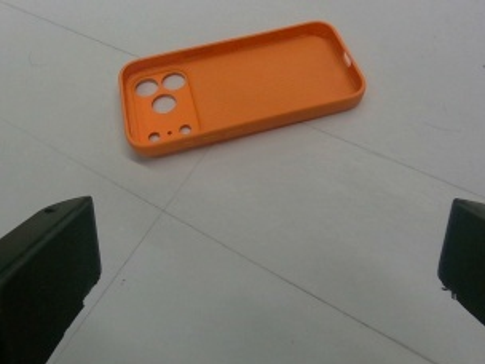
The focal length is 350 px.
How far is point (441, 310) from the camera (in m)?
0.166
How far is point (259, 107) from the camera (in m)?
0.228
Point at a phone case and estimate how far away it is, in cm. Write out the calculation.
Location: (241, 83)
Opposite edges: (123, 114), (353, 58)
Apparent span = √((353 - 123)² + (114 - 58)²) = 237 px
True span ≈ 15.9 cm
Depth = focal length · true span / apparent span = 350 · 15.9 / 237 = 23.5 cm
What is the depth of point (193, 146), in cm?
21.7
